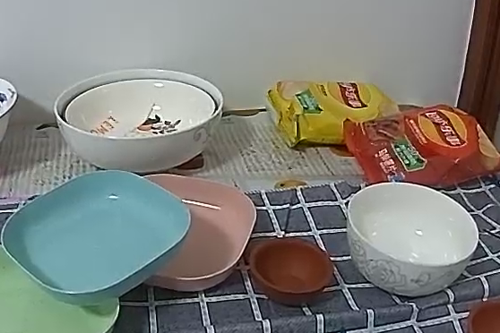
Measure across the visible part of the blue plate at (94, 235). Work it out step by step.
Actual span ≈ 13.6 cm
Opposite edges: (32, 277), (163, 189)
Apparent span = √((163 − 32)² + (277 − 189)²) = 158 px
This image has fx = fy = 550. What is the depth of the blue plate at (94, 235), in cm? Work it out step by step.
Depth = focal length × actual span / apparent span = 550 × 13.6 / 158 = 47.3 cm
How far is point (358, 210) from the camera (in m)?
0.485
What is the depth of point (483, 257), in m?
0.492
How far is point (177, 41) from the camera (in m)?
0.708
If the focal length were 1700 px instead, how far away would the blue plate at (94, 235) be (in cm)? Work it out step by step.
Depth = focal length × actual span / apparent span = 1700 × 13.6 / 158 = 146.3 cm
